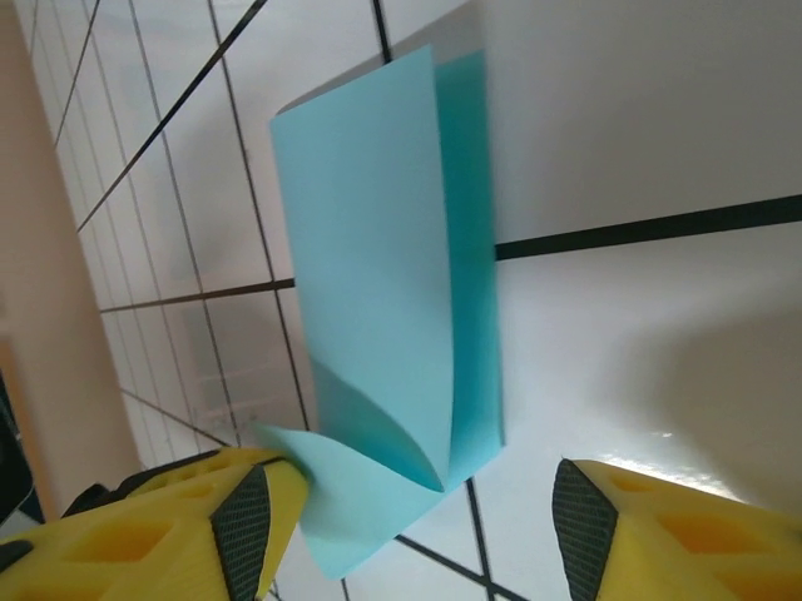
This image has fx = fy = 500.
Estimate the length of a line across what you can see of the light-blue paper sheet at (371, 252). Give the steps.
Physical size ≈ 14.4 cm
Edges: (363, 77), (385, 542)
Size in the image = √((385 - 363)² + (542 - 77)²) = 466 px
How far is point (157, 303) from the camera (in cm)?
38.4
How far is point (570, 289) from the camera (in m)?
0.107
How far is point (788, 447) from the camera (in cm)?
8.2
